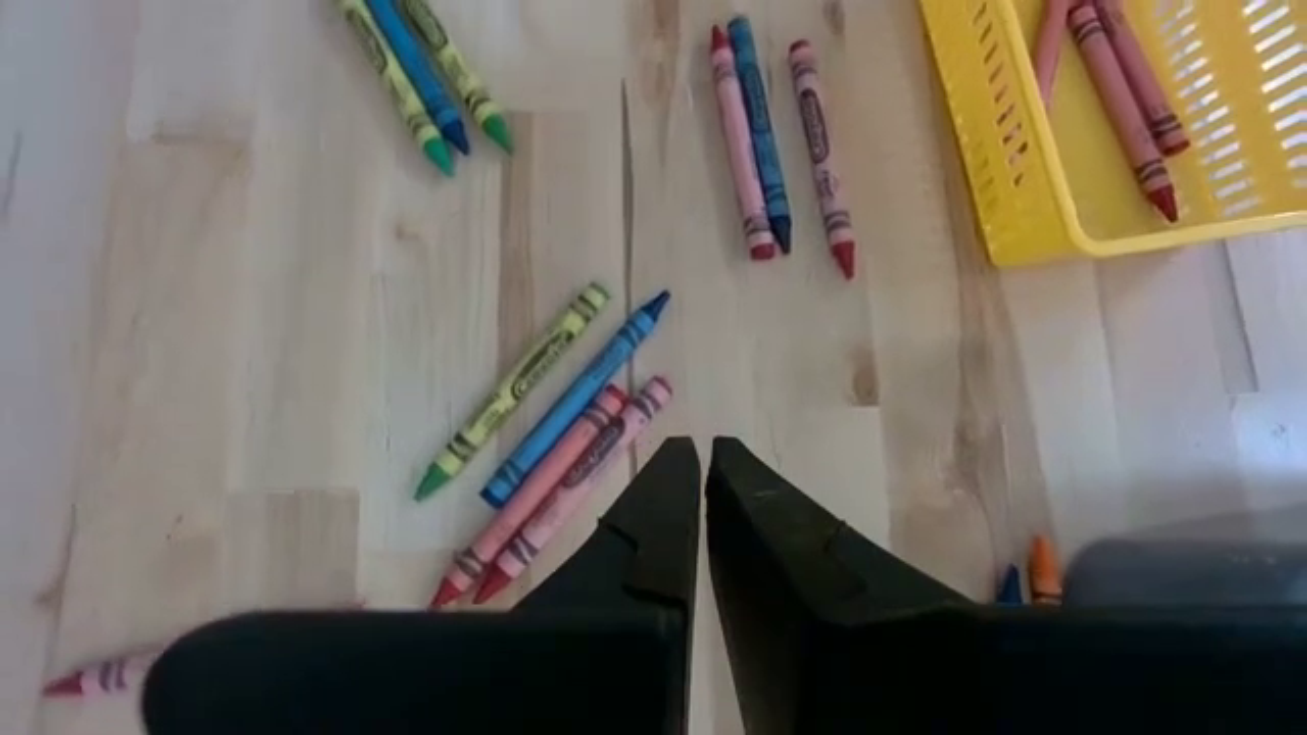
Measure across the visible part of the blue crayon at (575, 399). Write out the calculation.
Real size ≈ 9.0 cm
Opposite edges: (489, 500), (667, 293)
Size in the image = √((667 − 489)² + (500 − 293)²) = 273 px
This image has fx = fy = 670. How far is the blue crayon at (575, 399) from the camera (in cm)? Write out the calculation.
Depth = focal length × real size ÷ size in the image = 670 × 9.0 ÷ 273 = 22.1 cm
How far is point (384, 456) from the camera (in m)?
0.22
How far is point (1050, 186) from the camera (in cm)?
19.1
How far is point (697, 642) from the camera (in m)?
0.21
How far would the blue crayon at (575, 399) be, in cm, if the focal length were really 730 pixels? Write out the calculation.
Depth = focal length × real size ÷ size in the image = 730 × 9.0 ÷ 273 = 24.1 cm
